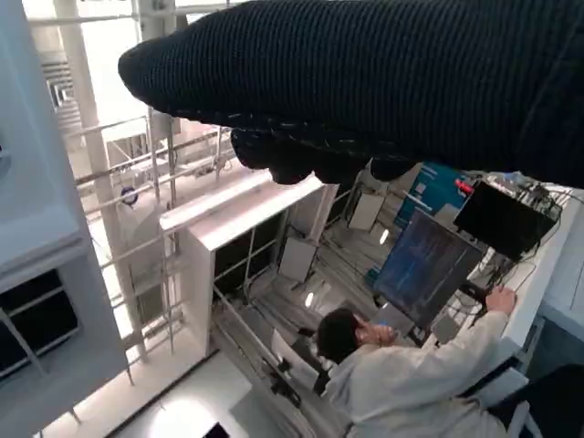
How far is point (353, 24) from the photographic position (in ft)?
0.20

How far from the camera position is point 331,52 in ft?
0.21

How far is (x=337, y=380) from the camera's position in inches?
45.21

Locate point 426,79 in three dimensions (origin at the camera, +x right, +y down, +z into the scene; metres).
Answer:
(0.022, -0.022, 0.059)

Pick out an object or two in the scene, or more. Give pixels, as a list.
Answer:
- monitor (424, 265)

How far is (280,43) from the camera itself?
0.07 meters

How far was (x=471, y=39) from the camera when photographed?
2.17 inches

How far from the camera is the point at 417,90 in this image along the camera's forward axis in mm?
60

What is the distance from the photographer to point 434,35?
57 millimetres

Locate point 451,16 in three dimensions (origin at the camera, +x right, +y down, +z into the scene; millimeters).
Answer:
(25, -31, 57)

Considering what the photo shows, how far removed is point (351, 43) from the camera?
0.06 meters
